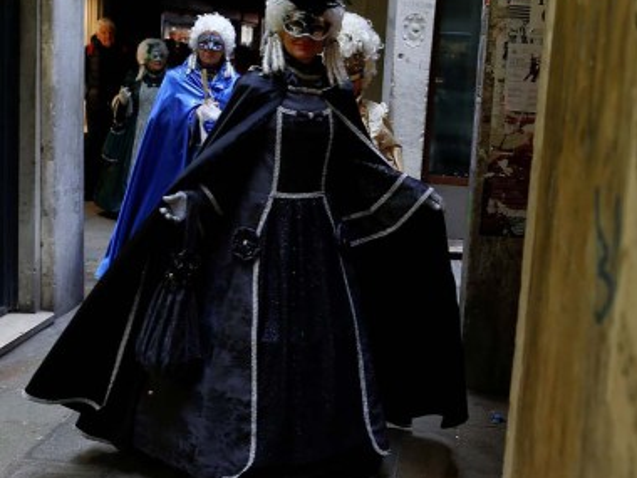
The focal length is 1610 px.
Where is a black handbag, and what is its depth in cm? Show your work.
Location: (175, 311)
Edges: (163, 378), (193, 192)
Span in pixels = √((193 - 163)² + (378 - 192)²) = 188 px
True span ≈ 55.6 cm
Distance from the camera = focal length · true span / span in pixels = 1610 · 55.6 / 188 = 476.1 cm
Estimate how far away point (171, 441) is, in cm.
483.3
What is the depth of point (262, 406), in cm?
479.7
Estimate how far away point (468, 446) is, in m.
5.444
